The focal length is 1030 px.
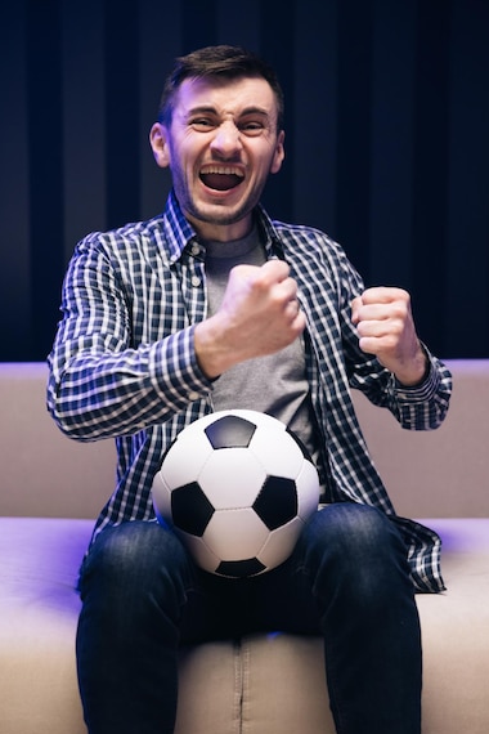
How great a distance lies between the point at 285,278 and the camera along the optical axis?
1.44 m

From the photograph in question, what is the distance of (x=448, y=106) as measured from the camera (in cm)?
294

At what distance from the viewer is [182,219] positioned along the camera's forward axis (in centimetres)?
199

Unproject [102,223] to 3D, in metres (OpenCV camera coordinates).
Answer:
(-0.41, -0.41, 2.96)

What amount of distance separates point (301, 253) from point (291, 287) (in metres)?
0.68

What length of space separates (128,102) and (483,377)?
1264mm

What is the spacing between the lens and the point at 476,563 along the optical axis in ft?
6.67

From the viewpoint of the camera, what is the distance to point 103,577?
148 cm

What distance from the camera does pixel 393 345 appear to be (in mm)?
1652

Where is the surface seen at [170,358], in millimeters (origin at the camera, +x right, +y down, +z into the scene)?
(-110, -12, 1536)

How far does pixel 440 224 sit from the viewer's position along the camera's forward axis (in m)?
2.98

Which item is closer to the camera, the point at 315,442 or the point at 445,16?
the point at 315,442

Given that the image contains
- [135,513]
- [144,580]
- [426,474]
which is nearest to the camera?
[144,580]

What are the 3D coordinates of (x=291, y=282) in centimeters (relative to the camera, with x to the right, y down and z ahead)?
(7, -12, 144)

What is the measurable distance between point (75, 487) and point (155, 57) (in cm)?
124

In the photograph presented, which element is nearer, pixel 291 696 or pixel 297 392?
pixel 291 696

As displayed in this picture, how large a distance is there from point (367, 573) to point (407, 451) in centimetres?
108

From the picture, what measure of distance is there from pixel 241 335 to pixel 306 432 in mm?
534

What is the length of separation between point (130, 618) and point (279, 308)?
1.59ft

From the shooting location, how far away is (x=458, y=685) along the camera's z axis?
1662mm

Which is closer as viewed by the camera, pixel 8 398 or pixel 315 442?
pixel 315 442

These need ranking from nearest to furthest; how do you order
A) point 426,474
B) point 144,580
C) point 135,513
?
point 144,580
point 135,513
point 426,474

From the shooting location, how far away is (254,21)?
291 cm
